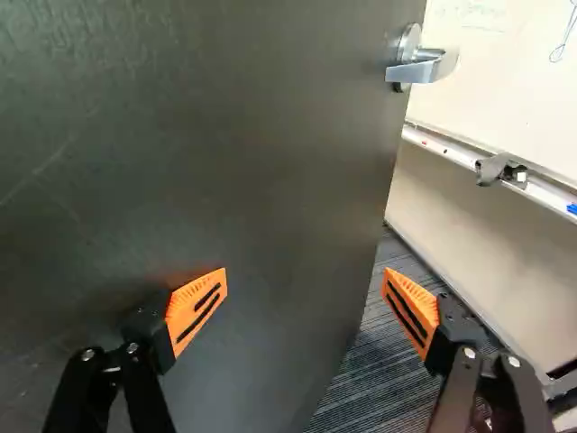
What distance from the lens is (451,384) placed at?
0.289ft

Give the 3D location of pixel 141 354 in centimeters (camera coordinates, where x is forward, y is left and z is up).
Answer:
(10.0, 7.3, -6.1)

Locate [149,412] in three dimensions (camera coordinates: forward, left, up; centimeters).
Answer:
(7.8, 5.5, -7.0)

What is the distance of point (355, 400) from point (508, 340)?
68.4 centimetres

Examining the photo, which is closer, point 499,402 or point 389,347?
point 499,402

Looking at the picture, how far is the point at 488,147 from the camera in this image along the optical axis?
68.9cm

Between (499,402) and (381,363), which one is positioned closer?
(499,402)

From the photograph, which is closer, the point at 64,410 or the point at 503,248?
the point at 64,410

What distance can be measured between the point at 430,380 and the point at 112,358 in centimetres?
107.9

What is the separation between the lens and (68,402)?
0.259 ft

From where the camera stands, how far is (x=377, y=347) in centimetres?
92.4

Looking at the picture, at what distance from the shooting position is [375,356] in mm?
899

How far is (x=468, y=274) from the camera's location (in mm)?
1005

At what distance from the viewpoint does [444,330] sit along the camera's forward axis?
0.364ft

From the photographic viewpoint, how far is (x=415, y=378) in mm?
827

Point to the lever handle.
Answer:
(422, 67)

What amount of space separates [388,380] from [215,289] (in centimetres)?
96.0

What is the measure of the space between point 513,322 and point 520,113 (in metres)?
0.80
